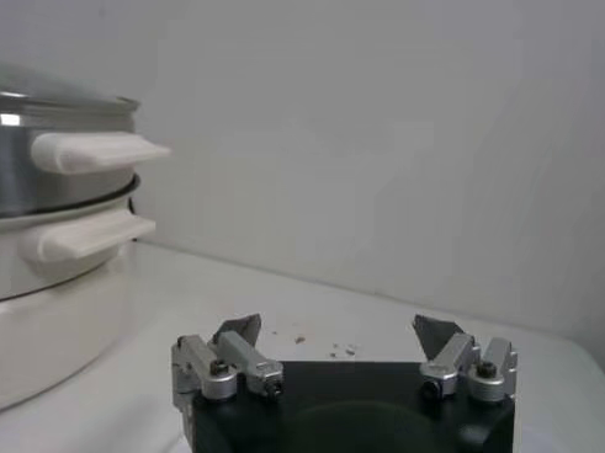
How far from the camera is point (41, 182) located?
266mm

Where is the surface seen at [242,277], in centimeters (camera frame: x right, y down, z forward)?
(-8.3, 7.1, 57.2)

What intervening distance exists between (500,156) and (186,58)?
1.431 feet

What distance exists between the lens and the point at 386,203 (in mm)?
537

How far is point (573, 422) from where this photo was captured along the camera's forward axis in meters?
0.359

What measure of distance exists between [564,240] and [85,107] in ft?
1.710

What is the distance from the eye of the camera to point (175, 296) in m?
0.498

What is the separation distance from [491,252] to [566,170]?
0.131 meters

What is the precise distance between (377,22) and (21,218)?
16.84 inches

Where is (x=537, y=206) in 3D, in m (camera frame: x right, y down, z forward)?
(0.288, -0.025, 0.486)

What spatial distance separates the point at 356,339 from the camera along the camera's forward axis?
0.450 metres

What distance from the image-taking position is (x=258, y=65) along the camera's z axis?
0.549m

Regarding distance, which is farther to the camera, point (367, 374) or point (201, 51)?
point (201, 51)

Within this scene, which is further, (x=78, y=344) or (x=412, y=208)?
(x=412, y=208)

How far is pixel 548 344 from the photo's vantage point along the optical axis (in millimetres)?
494

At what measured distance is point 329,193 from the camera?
1.824 ft

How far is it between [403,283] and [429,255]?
0.054 meters

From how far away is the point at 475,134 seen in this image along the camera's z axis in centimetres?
48.8

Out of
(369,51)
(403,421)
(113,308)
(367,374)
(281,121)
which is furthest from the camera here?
(281,121)

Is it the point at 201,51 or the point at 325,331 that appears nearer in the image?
the point at 325,331

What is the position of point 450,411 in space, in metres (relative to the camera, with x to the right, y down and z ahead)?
(0.051, 0.063, 0.136)

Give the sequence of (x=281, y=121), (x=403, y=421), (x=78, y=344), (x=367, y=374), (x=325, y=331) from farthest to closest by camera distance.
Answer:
(x=281, y=121) > (x=325, y=331) > (x=78, y=344) > (x=367, y=374) > (x=403, y=421)

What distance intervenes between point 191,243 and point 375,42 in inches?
15.15
